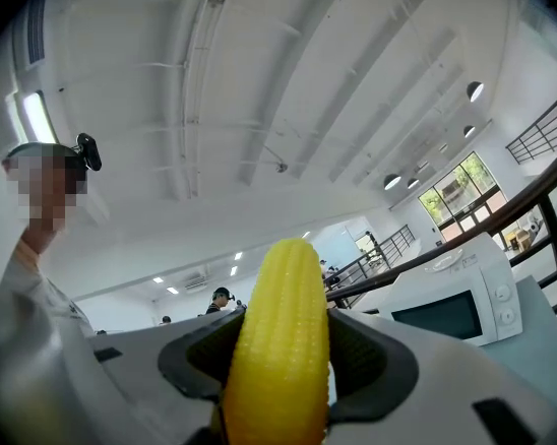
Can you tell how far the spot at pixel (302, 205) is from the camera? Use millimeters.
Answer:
Roughly 3742 mm
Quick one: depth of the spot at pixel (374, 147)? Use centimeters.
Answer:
Roughly 404.6 cm
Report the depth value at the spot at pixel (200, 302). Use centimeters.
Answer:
Roughly 548.7 cm
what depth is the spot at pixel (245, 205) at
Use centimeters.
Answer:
Roughly 310.6 cm
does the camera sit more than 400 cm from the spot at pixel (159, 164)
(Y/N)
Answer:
N
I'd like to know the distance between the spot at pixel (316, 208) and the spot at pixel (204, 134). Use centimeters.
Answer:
Roughly 296.1 cm
